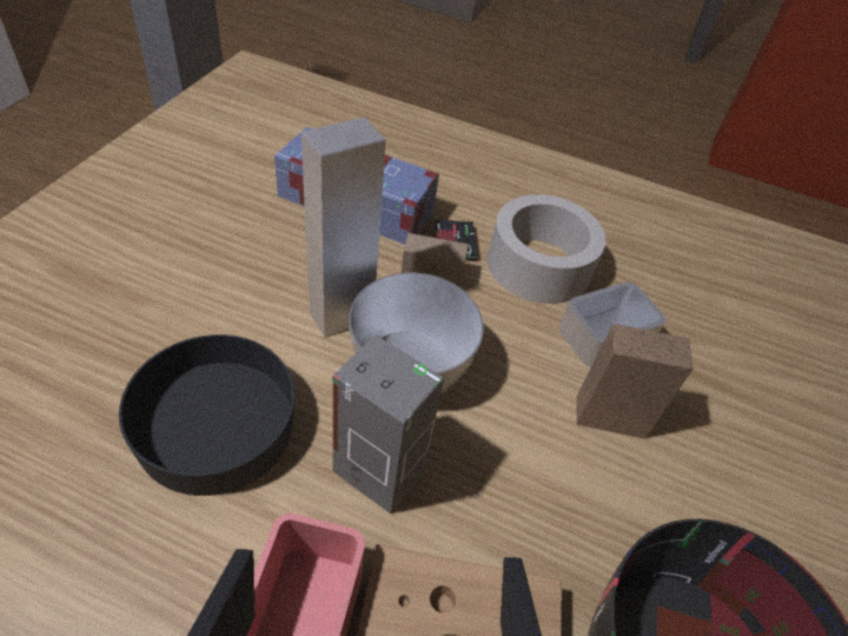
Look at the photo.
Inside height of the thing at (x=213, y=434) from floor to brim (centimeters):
3cm
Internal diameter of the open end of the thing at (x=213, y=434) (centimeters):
12cm
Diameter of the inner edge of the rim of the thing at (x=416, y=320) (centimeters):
10cm
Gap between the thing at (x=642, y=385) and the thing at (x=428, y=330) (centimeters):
9cm
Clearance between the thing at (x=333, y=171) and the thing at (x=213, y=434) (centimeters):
6cm
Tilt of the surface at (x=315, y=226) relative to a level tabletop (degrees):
90 deg
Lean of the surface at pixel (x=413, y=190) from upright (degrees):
90 deg
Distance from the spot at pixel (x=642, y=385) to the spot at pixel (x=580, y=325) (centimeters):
10cm
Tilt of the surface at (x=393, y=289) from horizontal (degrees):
82 deg
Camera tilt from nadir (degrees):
42 deg
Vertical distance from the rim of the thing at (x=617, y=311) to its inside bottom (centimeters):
3cm
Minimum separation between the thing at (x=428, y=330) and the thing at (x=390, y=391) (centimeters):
2cm
